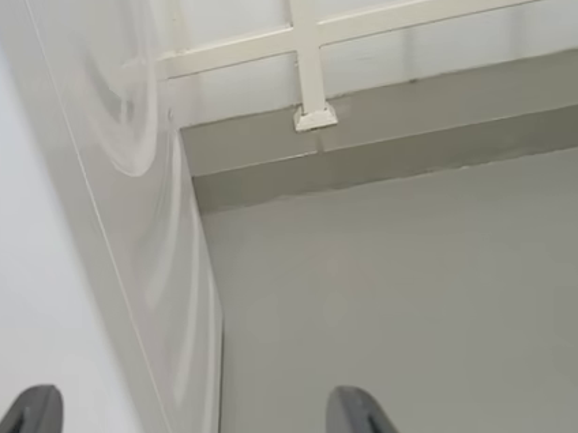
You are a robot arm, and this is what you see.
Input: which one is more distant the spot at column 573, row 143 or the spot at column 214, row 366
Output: The spot at column 573, row 143
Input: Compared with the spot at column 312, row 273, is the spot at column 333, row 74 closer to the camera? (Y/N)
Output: N
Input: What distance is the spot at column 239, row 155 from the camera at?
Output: 1126 mm
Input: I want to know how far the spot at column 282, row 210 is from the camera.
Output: 1095 mm
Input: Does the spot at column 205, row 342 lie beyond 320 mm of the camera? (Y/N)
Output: Y
